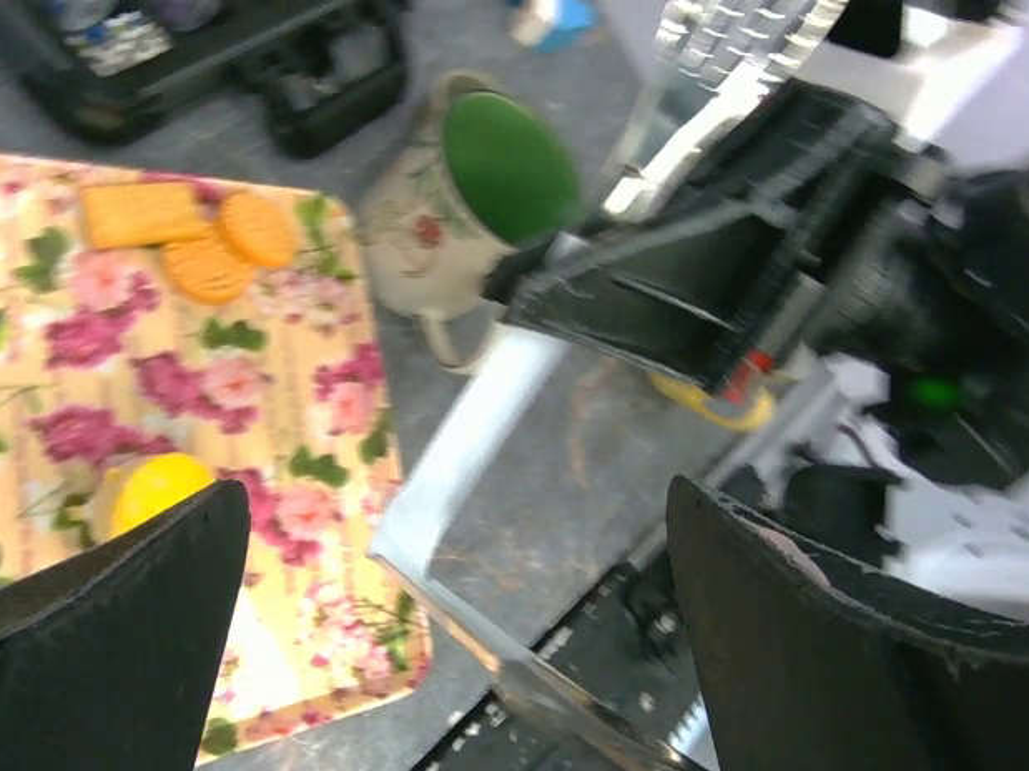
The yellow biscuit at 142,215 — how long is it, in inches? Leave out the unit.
2.2
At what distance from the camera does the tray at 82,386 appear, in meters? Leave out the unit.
0.345
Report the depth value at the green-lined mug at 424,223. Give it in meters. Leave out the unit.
0.395
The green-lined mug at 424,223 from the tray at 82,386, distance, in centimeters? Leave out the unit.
19.2
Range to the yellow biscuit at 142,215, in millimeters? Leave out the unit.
368
